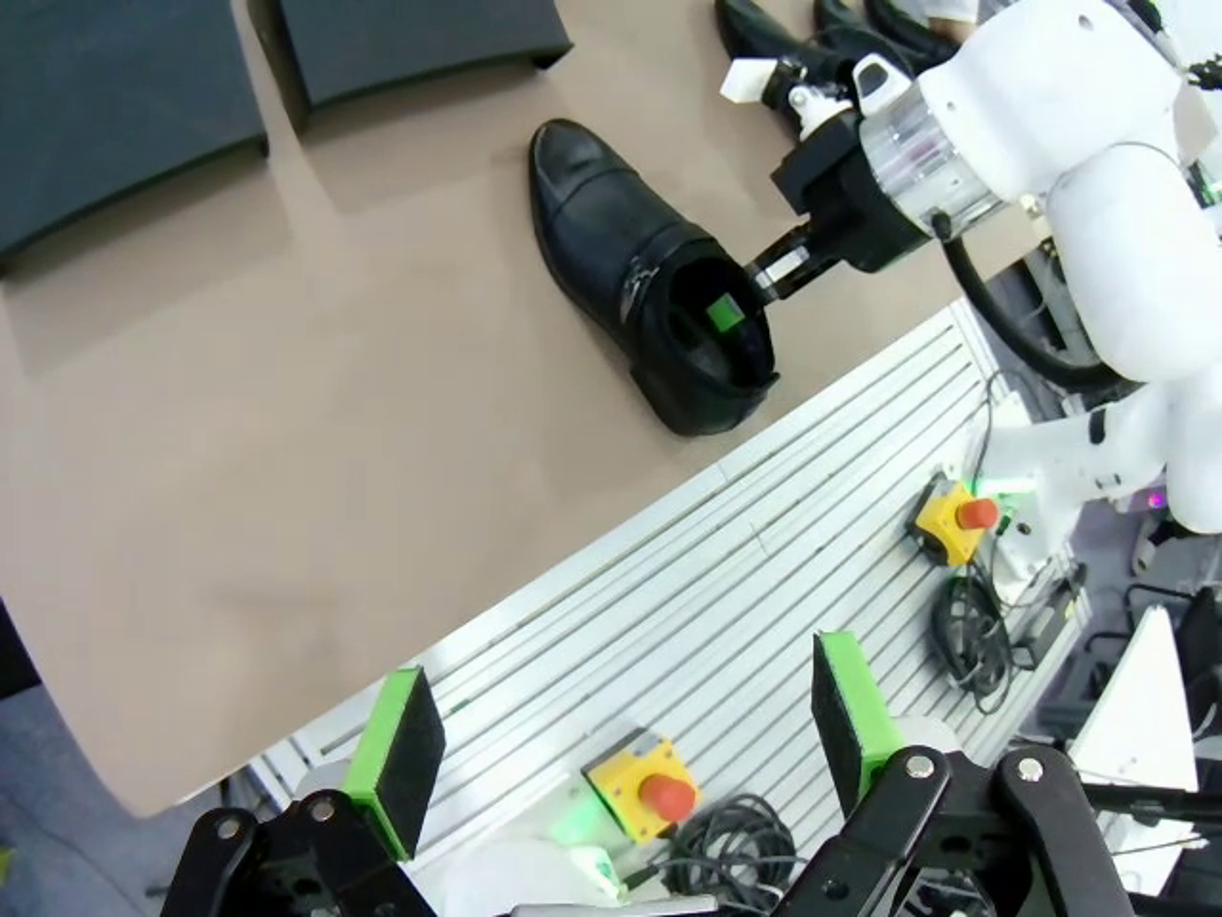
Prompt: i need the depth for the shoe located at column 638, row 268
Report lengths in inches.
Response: Somewhere near 18 in.

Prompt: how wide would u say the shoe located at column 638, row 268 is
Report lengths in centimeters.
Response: About 10 cm across.

